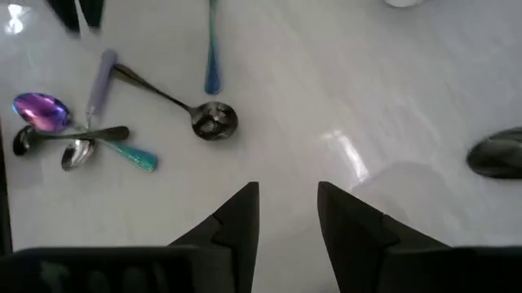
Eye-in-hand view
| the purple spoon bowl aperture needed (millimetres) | 41 |
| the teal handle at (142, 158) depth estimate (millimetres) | 294 |
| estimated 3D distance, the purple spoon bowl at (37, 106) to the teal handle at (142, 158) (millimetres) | 151 |
